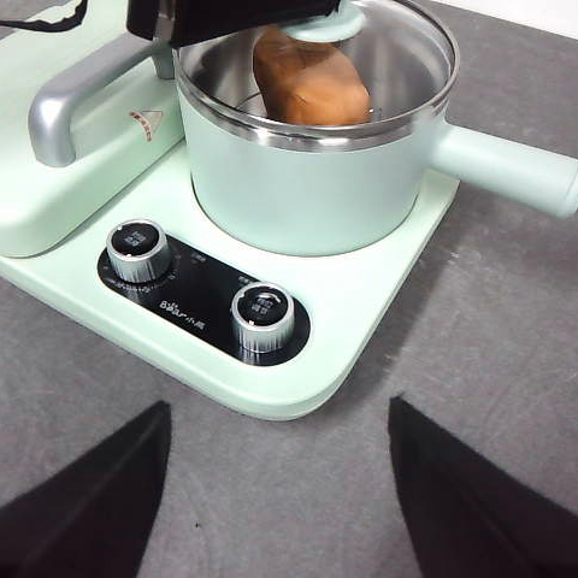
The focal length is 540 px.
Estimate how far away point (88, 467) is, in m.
0.09
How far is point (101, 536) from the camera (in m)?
0.09
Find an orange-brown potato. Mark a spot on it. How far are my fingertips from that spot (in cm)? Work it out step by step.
Where the fingertips would meet: at (281, 417), depth ≈ 12.3 cm
Orange-brown potato: at (310, 78), depth ≈ 30.4 cm
Forward = object depth − fingertip depth = 30.4 − 12.3 = 18.1 cm
Right of the fingertips ≈ 1.7 cm
Down from the fingertips ≈ -14.6 cm
Straight-line distance = √(forward² + right² + down²) = √(18.1² + 1.7² + (-14.6)²) = 23.3 cm
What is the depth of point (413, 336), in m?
0.36
